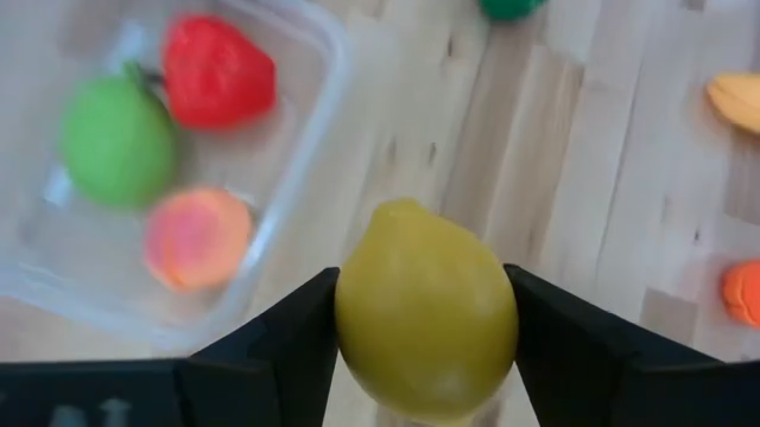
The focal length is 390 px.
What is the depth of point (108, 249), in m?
0.221
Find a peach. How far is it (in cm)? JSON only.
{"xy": [197, 237], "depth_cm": 18.6}
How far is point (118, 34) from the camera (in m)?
0.232
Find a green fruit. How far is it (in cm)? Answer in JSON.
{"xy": [116, 138], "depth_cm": 18.3}
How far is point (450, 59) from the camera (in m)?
0.269
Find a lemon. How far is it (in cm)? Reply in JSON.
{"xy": [424, 311], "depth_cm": 7.9}
